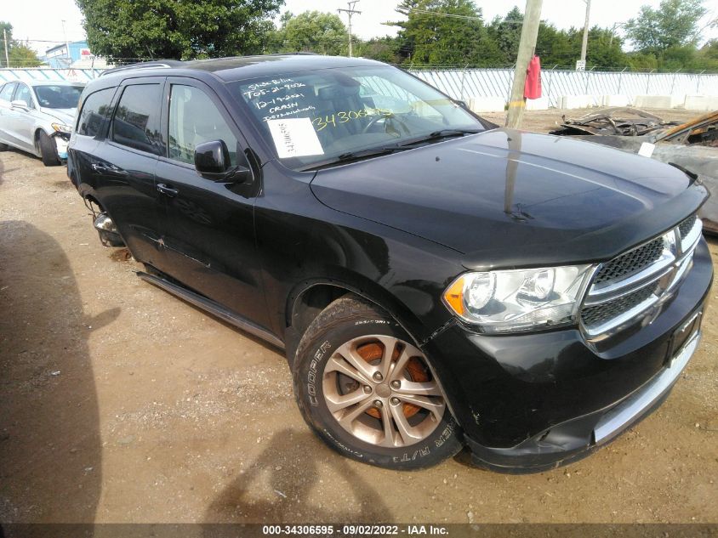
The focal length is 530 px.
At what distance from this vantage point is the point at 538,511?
2.26 metres

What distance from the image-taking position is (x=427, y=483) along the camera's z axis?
243 cm

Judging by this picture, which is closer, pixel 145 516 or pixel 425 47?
pixel 145 516

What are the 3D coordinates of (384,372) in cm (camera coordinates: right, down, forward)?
(11, 45, 229)

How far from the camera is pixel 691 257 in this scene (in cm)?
249

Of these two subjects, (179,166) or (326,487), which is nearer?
(326,487)

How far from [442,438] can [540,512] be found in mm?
528

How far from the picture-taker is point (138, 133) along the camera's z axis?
148 inches

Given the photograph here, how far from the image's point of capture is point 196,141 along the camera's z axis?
3.16 metres

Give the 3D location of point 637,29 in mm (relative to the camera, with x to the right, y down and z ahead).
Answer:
(38618, -33245, 73096)

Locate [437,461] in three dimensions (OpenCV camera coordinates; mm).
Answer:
(344, 845, 2306)

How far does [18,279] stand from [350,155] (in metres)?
4.04

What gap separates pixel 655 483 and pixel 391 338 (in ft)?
4.51

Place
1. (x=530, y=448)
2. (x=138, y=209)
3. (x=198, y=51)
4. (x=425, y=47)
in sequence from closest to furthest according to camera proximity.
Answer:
1. (x=530, y=448)
2. (x=138, y=209)
3. (x=198, y=51)
4. (x=425, y=47)

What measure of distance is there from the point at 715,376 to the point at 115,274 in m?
4.98

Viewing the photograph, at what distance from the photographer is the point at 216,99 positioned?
294cm

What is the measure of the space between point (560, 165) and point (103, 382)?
9.91 feet

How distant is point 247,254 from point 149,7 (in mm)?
20643

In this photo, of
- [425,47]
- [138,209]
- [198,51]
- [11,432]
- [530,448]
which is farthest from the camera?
[425,47]

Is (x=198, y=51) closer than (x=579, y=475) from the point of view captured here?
No

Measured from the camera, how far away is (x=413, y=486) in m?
2.41

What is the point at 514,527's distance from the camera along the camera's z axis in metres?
2.19

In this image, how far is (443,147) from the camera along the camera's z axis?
2943 millimetres
